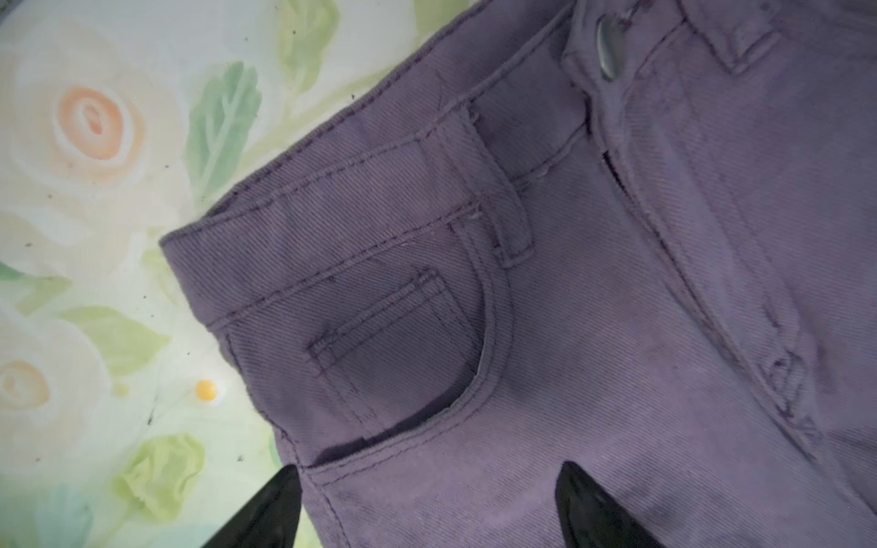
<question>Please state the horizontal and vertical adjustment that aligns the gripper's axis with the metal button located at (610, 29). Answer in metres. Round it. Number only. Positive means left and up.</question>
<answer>(-0.06, 0.11)</answer>
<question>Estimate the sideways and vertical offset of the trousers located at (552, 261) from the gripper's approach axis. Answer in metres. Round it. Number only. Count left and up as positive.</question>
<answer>(-0.05, 0.04)</answer>
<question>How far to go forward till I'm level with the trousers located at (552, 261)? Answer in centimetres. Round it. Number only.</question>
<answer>4</answer>
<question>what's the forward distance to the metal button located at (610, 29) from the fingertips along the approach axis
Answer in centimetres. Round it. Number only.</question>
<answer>6</answer>
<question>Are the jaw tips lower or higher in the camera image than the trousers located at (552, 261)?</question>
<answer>lower</answer>
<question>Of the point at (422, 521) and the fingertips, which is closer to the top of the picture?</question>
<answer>the fingertips</answer>
